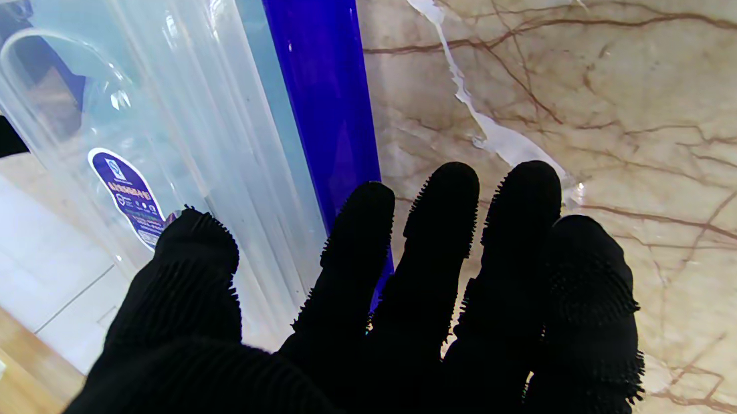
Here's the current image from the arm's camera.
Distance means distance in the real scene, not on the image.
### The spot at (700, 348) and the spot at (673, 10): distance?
4.9 inches.

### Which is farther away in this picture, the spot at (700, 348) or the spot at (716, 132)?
The spot at (700, 348).

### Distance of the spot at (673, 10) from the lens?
3.6 inches.

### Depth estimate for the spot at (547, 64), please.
4.4 inches.

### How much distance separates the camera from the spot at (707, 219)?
4.4 inches.

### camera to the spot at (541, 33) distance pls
4.2 inches.

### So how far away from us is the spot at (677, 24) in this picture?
3.6 inches.

